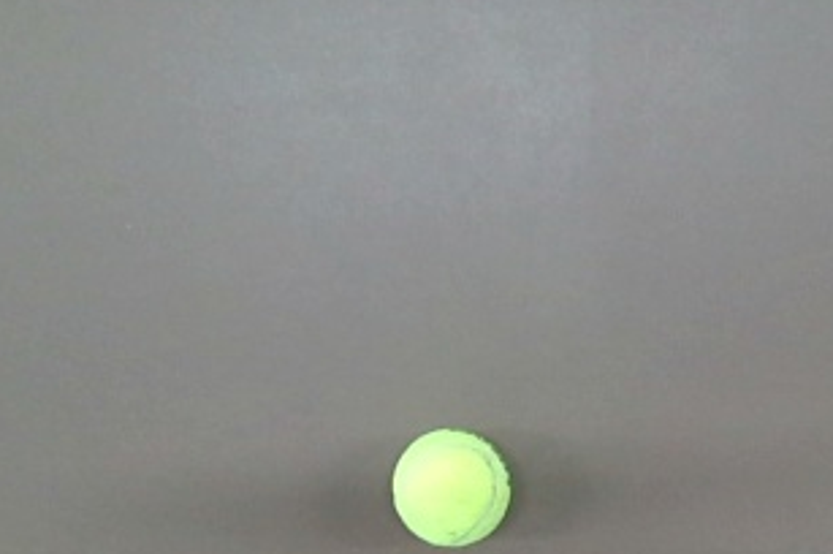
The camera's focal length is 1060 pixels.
Operator: How much is the width of the tennis ball @ x=449, y=479? In centimetres, please.
Robot: About 6.4 centimeters
Operator: From the camera, how far is the tennis ball @ x=449, y=479? In centimetres, please.
Robot: About 57.9 centimeters
